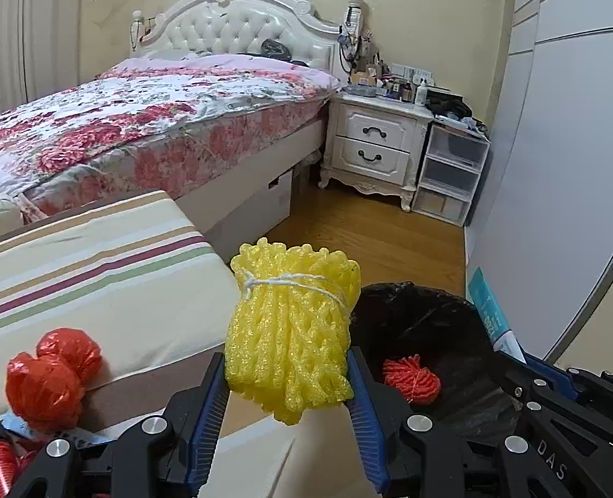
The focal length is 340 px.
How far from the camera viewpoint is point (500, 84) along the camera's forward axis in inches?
59.63

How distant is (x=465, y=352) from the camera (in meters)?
0.374

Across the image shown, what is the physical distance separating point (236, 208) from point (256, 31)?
4.856 feet

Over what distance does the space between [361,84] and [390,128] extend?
1.292 ft

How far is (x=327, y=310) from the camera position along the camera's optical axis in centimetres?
11.2

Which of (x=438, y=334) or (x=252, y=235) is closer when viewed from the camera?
(x=438, y=334)

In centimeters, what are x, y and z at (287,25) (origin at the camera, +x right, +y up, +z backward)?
(-9.8, 145.7, -181.5)

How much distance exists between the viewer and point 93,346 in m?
0.169

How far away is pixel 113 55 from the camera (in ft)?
7.711

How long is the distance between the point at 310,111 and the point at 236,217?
0.652m

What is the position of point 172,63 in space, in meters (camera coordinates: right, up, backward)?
(-0.832, 1.225, -1.798)

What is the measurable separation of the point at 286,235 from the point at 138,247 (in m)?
1.211

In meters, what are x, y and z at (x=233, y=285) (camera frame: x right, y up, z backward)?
(-0.057, -0.028, -0.254)

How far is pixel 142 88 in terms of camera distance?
1.189 meters

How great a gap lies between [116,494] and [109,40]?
3508mm

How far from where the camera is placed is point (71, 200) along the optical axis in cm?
51.0

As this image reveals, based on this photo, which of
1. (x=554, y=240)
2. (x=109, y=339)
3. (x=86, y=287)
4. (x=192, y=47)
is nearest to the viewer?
(x=109, y=339)

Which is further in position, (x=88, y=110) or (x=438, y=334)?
(x=88, y=110)

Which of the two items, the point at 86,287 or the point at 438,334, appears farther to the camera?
the point at 438,334

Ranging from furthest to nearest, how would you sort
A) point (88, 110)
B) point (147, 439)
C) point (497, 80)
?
point (497, 80), point (88, 110), point (147, 439)

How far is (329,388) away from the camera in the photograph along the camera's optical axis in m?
0.096

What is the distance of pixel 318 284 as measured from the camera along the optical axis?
0.118m

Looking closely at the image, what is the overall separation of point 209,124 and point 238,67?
0.966m
